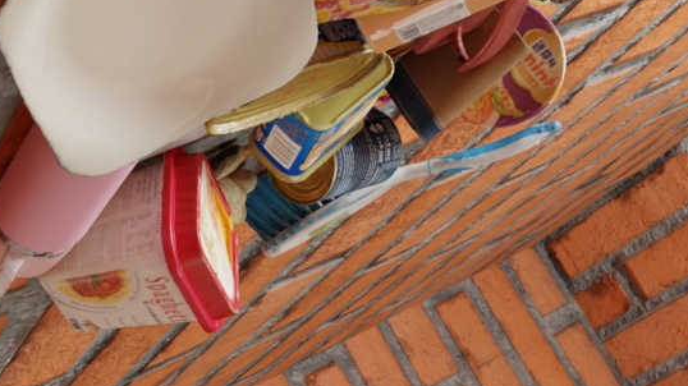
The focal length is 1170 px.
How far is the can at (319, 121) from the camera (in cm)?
89.4
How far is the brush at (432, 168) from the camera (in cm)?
112.9
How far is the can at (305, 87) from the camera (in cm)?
79.9
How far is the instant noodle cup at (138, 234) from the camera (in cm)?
86.2
